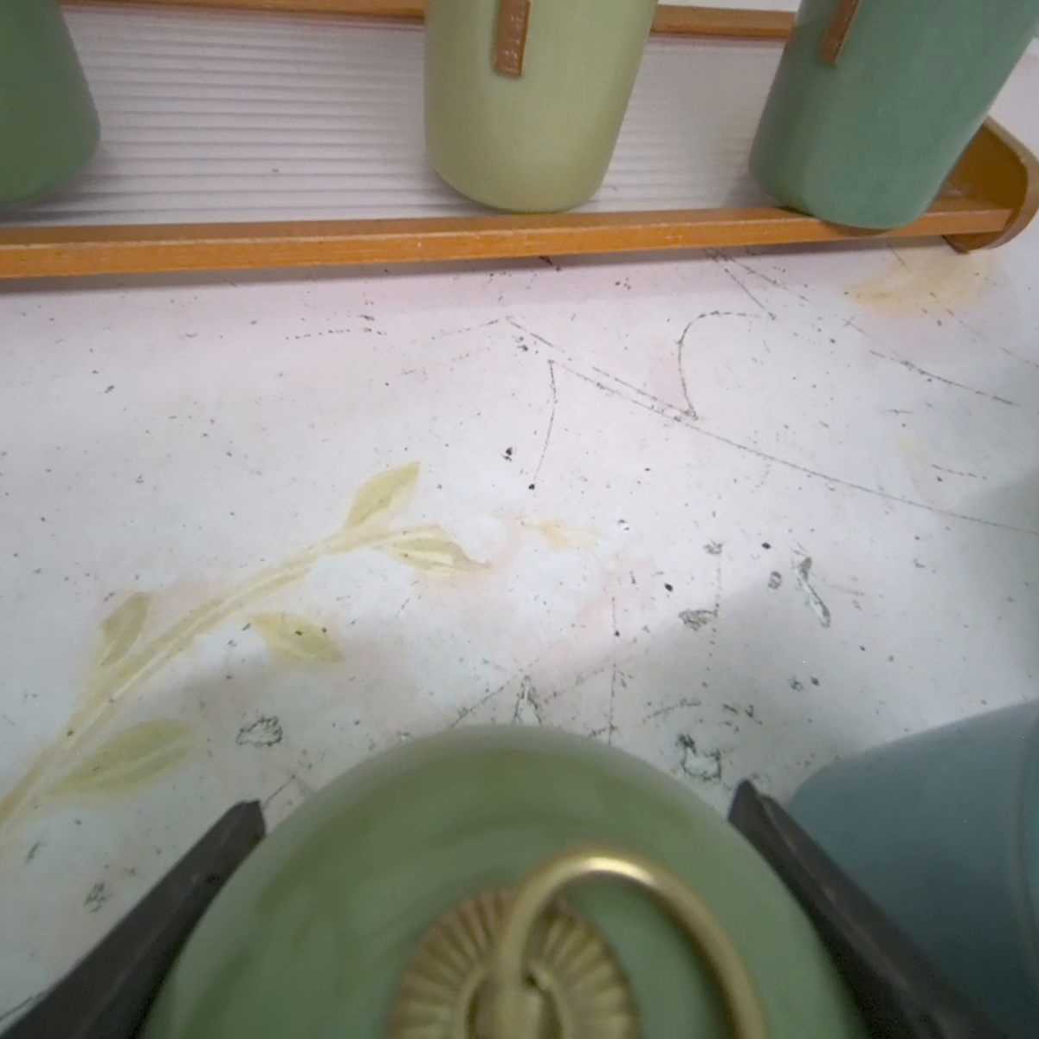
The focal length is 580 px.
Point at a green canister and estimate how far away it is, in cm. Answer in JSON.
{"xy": [895, 70], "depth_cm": 20.0}
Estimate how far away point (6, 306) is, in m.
0.192
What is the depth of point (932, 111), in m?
0.207
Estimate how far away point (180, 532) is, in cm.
16.3
